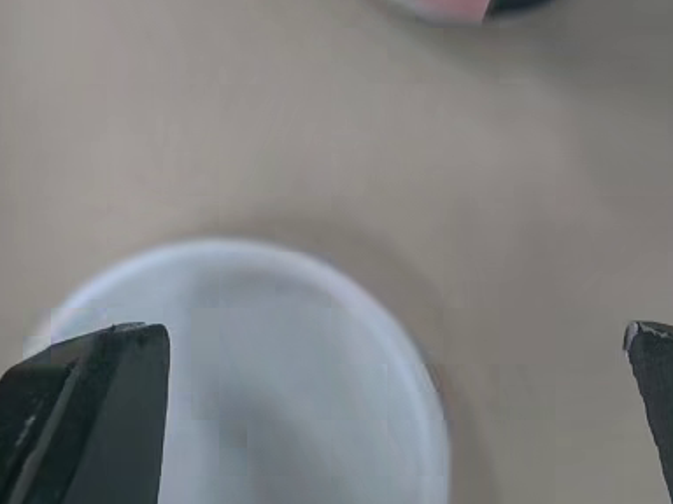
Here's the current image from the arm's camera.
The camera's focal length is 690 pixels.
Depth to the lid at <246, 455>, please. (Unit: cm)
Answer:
11.2 centimeters
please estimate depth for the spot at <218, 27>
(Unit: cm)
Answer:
14.4 centimeters
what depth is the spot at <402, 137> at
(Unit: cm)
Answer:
13.7 centimeters
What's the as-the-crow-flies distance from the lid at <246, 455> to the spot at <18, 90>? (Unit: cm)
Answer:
8.5 centimeters
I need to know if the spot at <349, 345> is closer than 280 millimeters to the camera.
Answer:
Yep
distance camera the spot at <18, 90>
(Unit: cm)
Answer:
13.7 centimeters
